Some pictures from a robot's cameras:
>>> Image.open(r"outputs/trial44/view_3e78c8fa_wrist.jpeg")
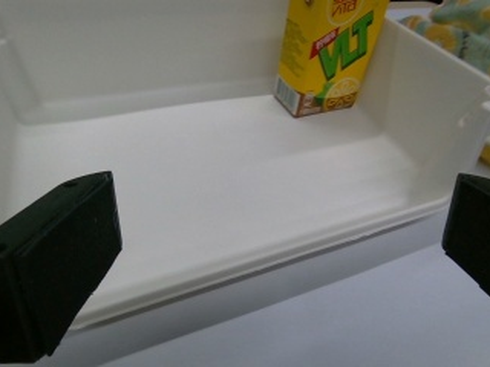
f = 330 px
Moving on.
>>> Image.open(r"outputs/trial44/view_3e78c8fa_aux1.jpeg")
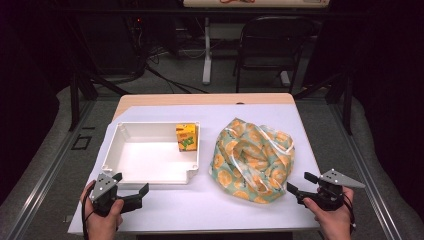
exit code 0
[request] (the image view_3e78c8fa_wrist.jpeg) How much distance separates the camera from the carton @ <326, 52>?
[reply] 25.0 cm
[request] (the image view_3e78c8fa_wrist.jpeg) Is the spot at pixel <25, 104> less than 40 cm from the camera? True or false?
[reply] True
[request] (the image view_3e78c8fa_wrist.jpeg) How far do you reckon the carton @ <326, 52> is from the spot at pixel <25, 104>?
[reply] 22.9 cm
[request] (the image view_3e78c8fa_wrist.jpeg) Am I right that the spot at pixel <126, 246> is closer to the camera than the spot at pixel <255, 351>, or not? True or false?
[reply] False
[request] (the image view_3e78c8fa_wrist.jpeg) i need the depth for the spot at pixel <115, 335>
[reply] 15.1 cm
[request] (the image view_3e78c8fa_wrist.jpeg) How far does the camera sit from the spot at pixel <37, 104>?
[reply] 25.8 cm
